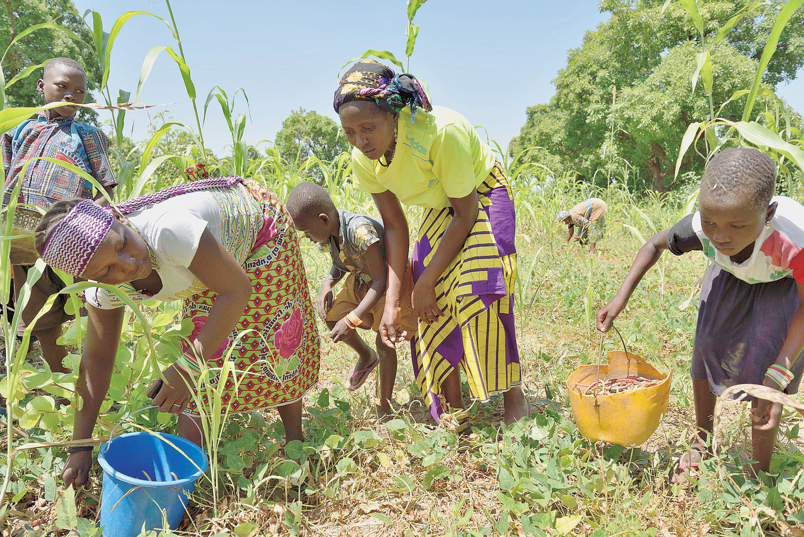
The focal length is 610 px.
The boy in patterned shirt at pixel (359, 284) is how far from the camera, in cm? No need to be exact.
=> 274 cm.
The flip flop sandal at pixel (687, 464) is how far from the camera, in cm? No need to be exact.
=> 210 cm.
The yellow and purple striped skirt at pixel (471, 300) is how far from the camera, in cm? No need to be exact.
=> 228 cm.
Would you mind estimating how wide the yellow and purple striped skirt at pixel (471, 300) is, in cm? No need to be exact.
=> 39 cm.
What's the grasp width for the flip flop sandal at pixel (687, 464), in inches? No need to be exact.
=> 3 in.
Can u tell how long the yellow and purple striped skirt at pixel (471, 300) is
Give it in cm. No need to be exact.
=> 101 cm.
